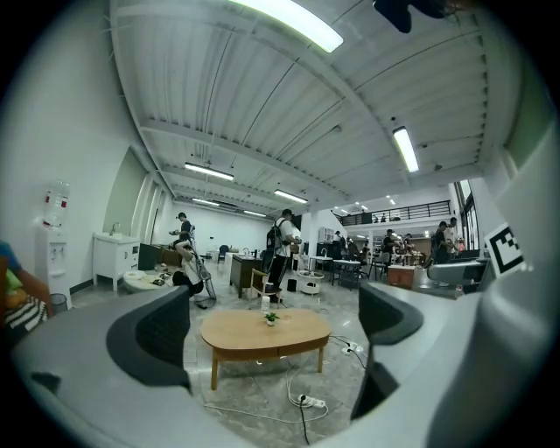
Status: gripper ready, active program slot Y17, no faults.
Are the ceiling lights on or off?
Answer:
The ceiling lights are on.
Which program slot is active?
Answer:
Slot Y17
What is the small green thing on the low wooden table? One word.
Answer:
Plant
Distance of the table at (x=262, y=332) from camera < 0.43 metres? Yes or no?
Answer:
no
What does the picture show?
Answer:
A fisheye view of a large, bright workshop-like room with a low wooden table in front, people standing and working further back, and a balcony at the far right.
Depth of pixel (x=314, y=227) from the viewer?
Answer:
5.18 metres
Is it the case that pixel (x=323, y=310) is closer to the camera than pixel (x=240, y=226)? Yes or no?
Answer:
yes
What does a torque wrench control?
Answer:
How tightly a fastener is turned
